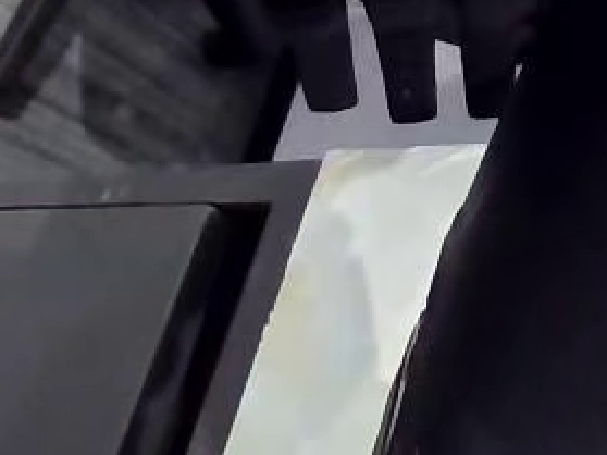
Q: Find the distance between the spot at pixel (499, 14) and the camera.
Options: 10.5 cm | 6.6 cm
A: 10.5 cm
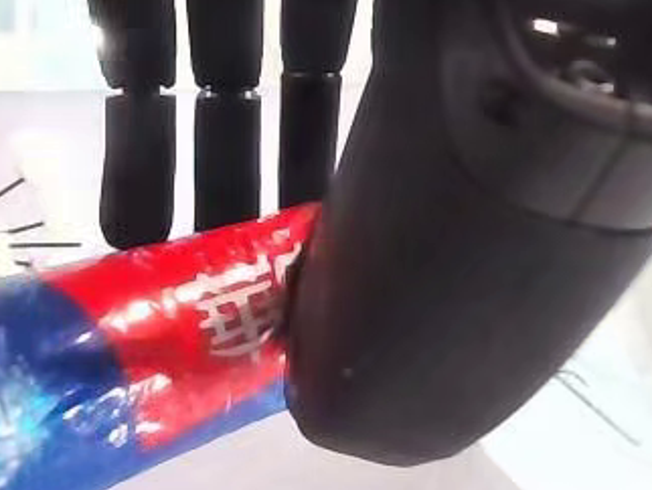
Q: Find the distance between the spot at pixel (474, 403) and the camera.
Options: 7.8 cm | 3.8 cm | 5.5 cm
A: 7.8 cm
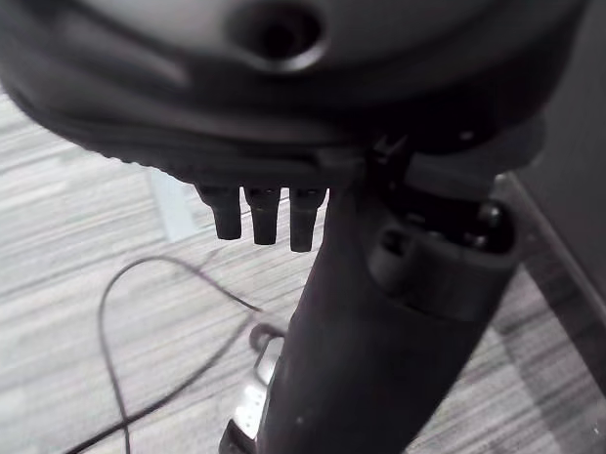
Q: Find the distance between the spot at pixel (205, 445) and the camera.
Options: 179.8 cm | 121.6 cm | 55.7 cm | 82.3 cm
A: 55.7 cm
